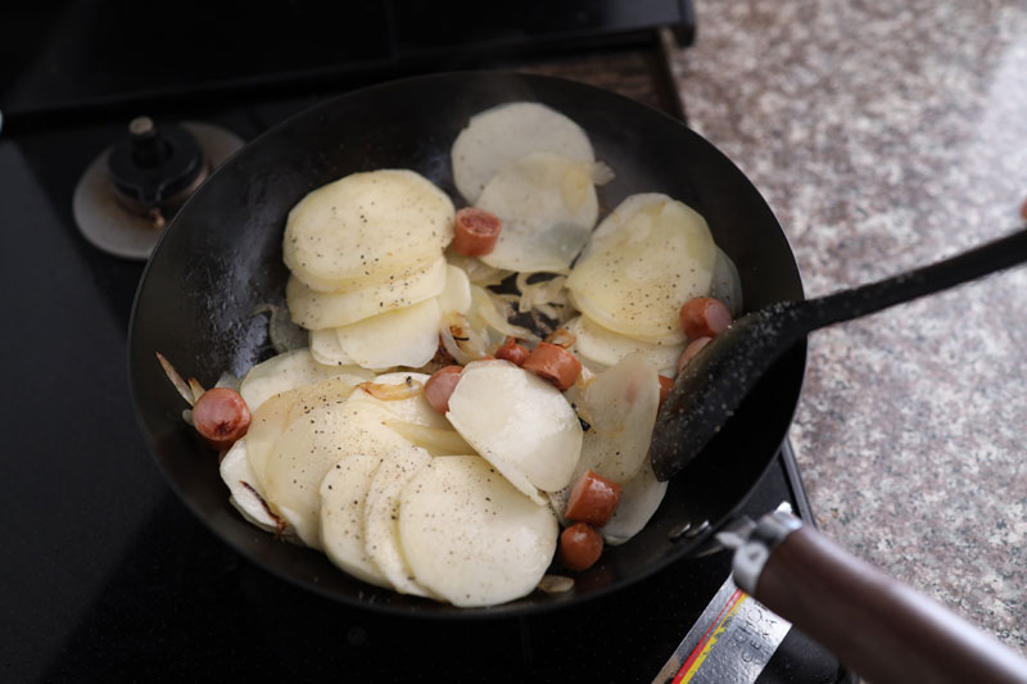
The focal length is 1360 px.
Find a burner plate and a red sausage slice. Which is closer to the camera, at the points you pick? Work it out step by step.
Burner plate: at (127, 223), depth ≈ 60.3 cm
Red sausage slice: at (221, 417), depth ≈ 46.9 cm
Compare the depths: 46.9 < 60.3
Answer: red sausage slice
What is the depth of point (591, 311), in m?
0.509
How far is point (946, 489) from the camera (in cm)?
52.8
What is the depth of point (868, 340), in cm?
56.9
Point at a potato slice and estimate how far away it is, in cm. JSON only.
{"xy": [366, 229], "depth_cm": 52.0}
